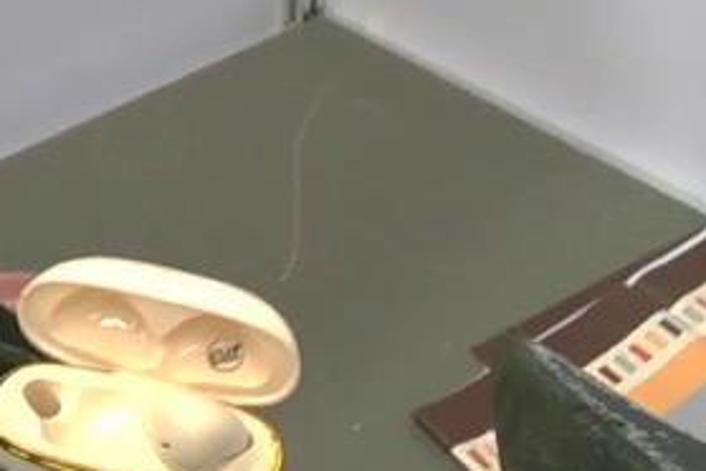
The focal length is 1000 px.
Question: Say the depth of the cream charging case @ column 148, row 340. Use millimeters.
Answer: Roughly 186 millimeters.

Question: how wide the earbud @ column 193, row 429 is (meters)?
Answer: Roughly 0.017 meters.

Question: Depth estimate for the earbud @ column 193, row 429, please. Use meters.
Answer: Roughly 0.172 meters.

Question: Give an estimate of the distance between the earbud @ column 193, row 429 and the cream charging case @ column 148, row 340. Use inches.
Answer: Roughly 0.9 inches.

